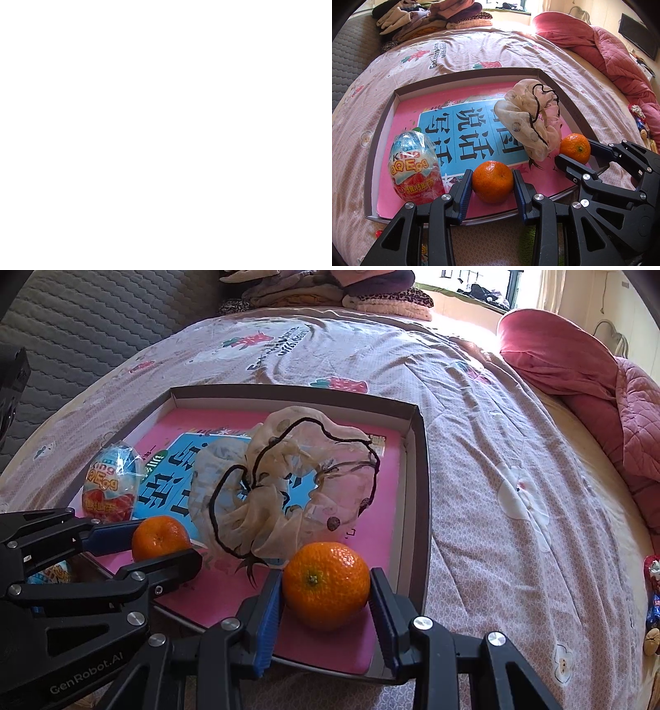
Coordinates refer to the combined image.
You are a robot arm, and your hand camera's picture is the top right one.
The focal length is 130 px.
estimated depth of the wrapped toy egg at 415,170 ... 3 inches
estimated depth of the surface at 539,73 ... 9 inches
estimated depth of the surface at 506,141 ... 6 inches
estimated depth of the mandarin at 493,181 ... 4 inches
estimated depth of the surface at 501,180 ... 4 inches
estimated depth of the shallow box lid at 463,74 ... 8 inches
